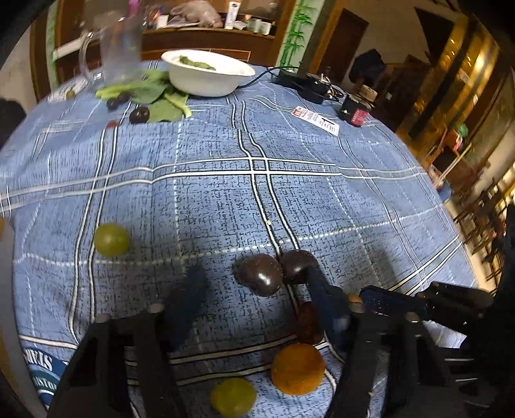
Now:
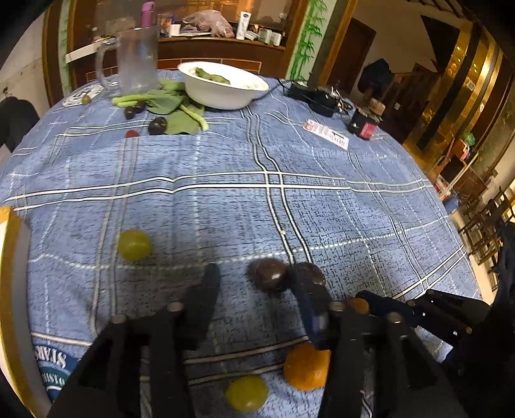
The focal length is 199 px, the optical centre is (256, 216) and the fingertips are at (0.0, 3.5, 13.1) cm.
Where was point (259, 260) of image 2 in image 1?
[243, 252]
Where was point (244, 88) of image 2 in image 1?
[229, 74]
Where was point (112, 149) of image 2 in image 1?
[92, 141]
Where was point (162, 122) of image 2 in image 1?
[144, 111]
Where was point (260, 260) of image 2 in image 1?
[244, 253]
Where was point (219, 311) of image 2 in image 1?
[201, 307]
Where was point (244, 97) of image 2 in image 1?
[229, 83]
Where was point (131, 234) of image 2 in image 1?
[109, 228]
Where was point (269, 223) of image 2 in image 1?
[254, 212]
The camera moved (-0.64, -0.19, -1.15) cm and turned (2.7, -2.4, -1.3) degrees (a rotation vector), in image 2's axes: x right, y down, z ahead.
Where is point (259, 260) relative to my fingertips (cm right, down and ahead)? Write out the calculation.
In image 1: (243, 252)
Lens distortion: small
Corrected for the turn = (243, 252) rotated by (-2.7, 2.4, 1.3) degrees = (250, 261)
Shift in x = 250 - 259 = -9 px, too small to triangulate
Estimated depth ≈ 14.8 cm
Right of the camera = (x - centre x) * depth / focal length = (259 - 256) * 14.8 / 199 = 0.2 cm
Down from the camera = (y - centre y) * depth / focal length = (260 - 216) * 14.8 / 199 = 3.3 cm
Offset = (right, down, depth) - fingertips = (0.2, 3.3, 14.8) - (0.0, 3.5, 13.1) = (0.2, -0.2, 1.7) cm
Between the fingers? no
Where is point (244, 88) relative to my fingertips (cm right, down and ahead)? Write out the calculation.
In image 1: (229, 74)
Lens distortion: too large to triangulate
Estimated depth ≈ 22.9 cm
Right of the camera ≈ -1.7 cm
Down from the camera ≈ -17.5 cm
Offset = (right, down, depth) - fingertips = (-1.7, -17.5, 22.9) - (0.0, 3.5, 13.1) = (-1.7, -21.0, 9.8) cm
Between the fingers? no
